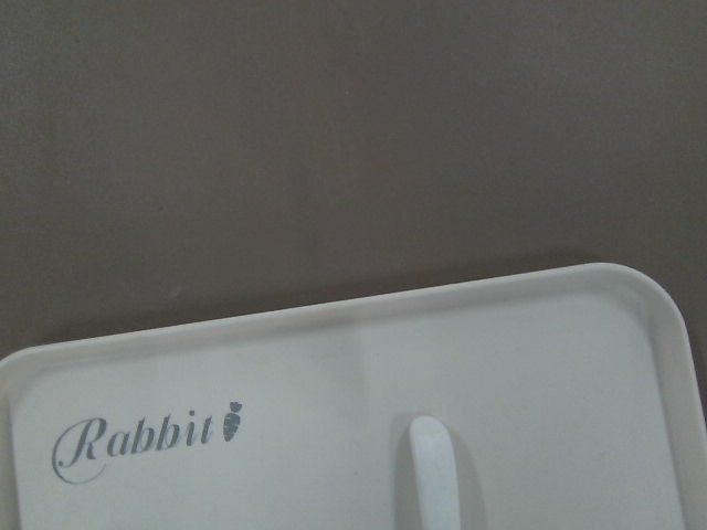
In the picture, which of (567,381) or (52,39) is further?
(52,39)

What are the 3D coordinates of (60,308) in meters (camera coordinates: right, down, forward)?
(-0.134, 0.018, 0.234)

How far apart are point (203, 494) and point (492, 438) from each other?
5.00 inches

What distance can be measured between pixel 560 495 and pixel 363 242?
137mm

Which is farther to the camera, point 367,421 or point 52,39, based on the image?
point 52,39

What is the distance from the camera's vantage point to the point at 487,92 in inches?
9.27

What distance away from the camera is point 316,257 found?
23.2 centimetres

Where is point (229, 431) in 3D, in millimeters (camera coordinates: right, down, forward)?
(-55, 72, 225)

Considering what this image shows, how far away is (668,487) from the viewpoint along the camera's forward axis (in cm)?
21.6

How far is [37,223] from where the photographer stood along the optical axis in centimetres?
23.8

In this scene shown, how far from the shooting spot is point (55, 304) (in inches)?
9.22

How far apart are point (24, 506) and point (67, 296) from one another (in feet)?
0.31

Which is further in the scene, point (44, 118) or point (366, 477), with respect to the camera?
point (44, 118)

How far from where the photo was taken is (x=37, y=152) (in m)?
0.24

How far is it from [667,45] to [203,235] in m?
0.23

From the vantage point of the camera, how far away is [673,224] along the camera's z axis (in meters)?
0.23

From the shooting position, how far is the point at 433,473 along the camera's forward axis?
0.697 ft

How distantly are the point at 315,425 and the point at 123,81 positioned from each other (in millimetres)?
183

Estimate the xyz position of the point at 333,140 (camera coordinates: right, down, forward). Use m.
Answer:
(-0.010, -0.059, 0.236)

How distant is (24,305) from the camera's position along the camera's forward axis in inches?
9.23

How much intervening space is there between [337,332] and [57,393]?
128 mm
